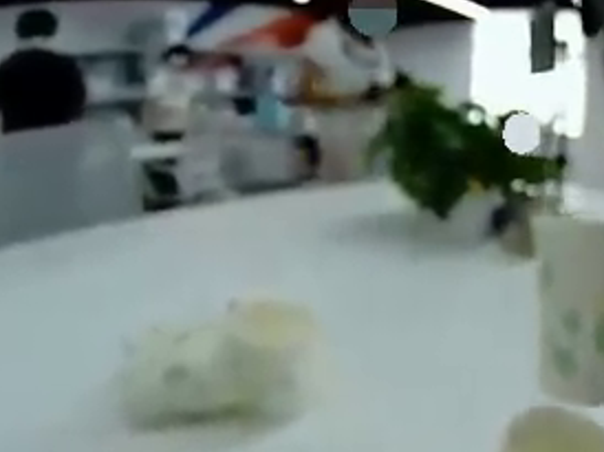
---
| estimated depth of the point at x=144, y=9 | 4.85 m |
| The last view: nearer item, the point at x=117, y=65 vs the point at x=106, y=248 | The point at x=106, y=248 |
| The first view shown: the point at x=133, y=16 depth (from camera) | 4.78 m |
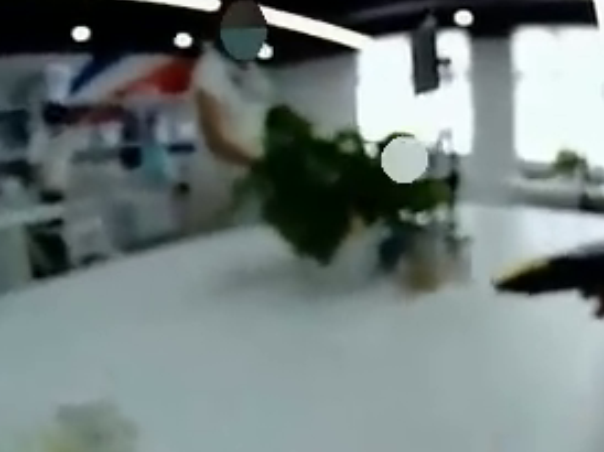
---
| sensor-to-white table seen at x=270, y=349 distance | 0.59 m |
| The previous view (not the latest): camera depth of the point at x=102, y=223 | 1.10 m |
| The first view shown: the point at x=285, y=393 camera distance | 0.42 m |
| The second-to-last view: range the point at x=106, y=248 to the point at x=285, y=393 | 0.62 m |
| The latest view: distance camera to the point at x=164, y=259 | 1.15 m |
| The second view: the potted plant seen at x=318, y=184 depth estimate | 0.75 m |
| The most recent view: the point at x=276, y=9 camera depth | 5.03 m |
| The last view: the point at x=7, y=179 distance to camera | 4.28 m |
